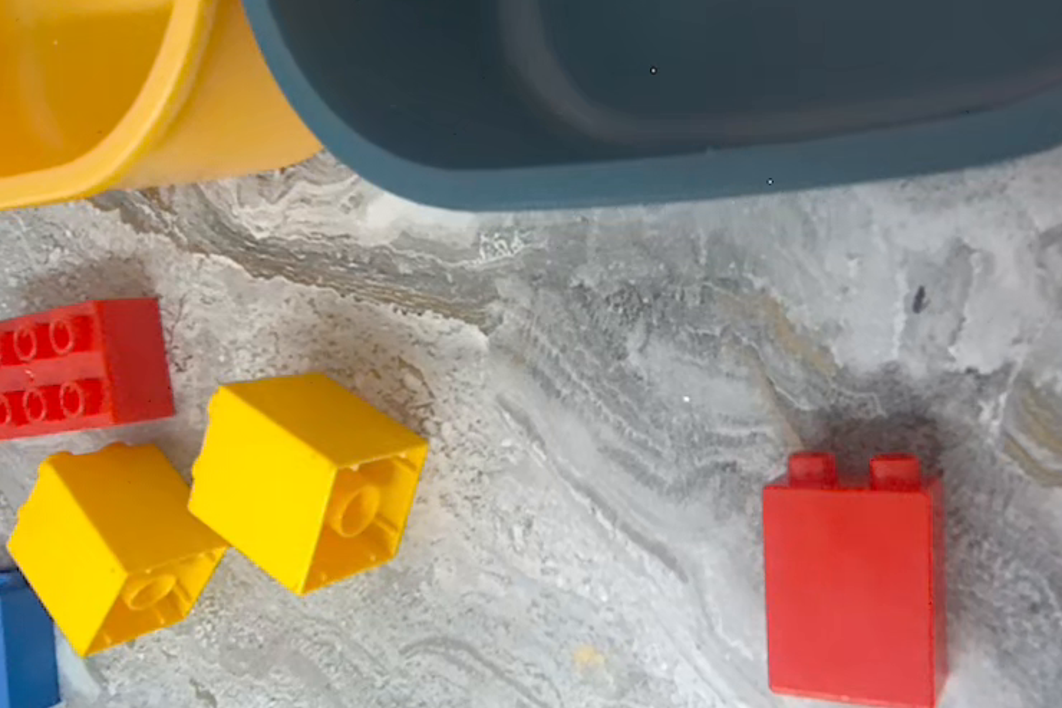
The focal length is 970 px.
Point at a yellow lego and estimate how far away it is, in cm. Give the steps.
Pixel: (310, 466)
Endpoints: (208, 417), (400, 542)
Size in pixels = sqrt((400 - 208)**2 + (542 - 417)**2) = 229 px
Physical size ~ 5.2 cm
Depth = focal length * physical size / size in pixels = 970 * 5.2 / 229 = 22.0 cm
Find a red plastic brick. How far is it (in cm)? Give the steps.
Pixel: (856, 621)
Endpoints: (851, 486), (855, 703)
Size in pixels = sqrt((855 - 851)**2 + (703 - 486)**2) = 217 px
Physical size ~ 3.8 cm
Depth = focal length * physical size / size in pixels = 970 * 3.8 / 217 = 17.0 cm
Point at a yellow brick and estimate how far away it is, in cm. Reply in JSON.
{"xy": [109, 549], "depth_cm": 24.6}
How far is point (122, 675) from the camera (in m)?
0.298
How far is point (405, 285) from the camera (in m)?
0.235
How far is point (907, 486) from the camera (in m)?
0.177
